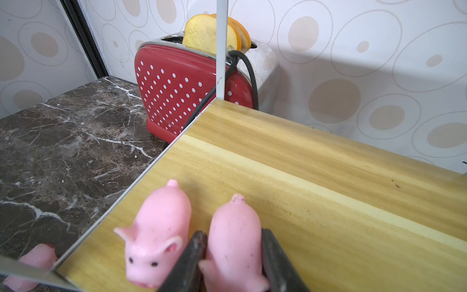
distance from fingertips to the pink pig at pixel (156, 237) (centimetres)? approx. 4.2 centimeters
